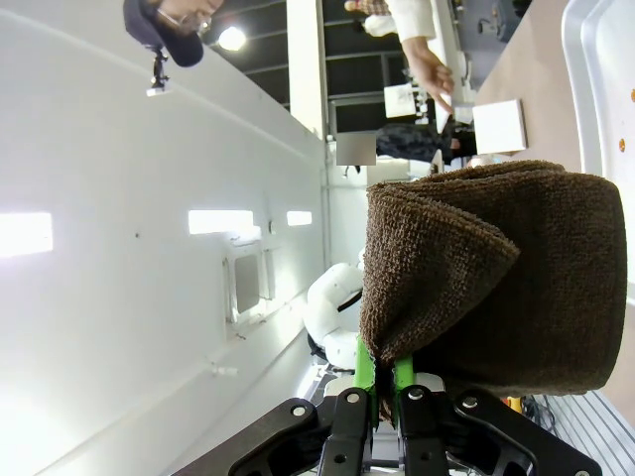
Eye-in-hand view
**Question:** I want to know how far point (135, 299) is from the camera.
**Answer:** 196.1 cm or so.

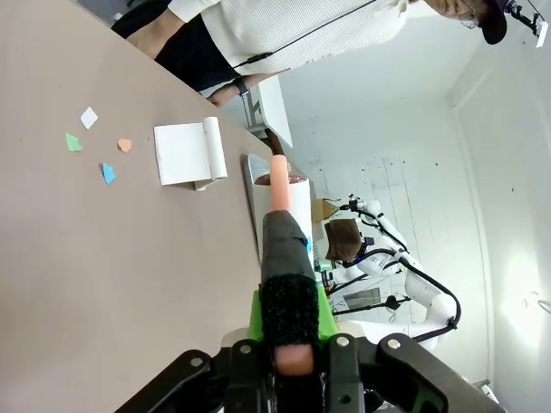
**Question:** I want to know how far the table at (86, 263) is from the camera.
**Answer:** 32.4 cm or so.

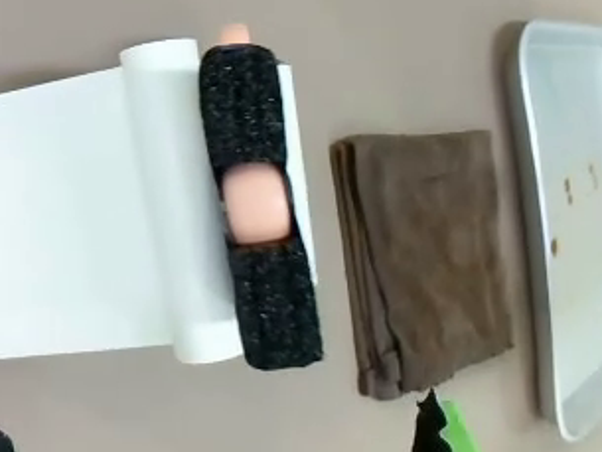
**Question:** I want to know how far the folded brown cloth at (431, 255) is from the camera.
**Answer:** 46.6 cm or so.

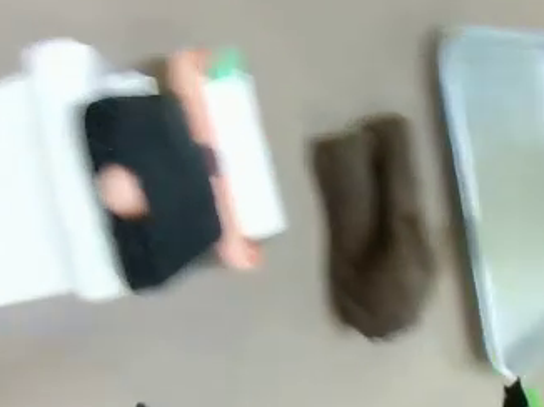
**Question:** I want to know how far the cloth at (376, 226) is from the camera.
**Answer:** 45.5 cm or so.

